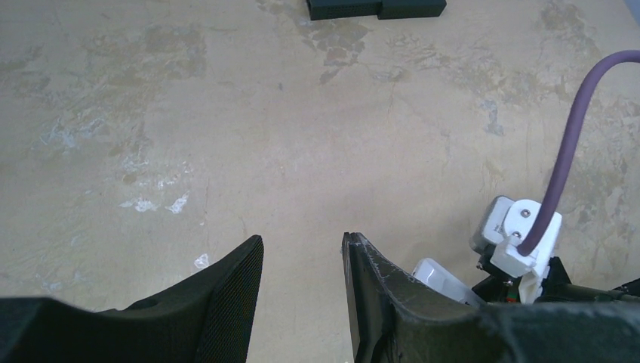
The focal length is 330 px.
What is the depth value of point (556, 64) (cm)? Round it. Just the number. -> 50
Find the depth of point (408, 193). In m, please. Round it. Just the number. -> 0.41
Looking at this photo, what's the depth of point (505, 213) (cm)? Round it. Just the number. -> 22
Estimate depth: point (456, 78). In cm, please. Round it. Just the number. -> 47
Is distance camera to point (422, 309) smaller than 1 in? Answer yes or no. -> no
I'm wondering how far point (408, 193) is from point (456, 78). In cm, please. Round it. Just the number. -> 19
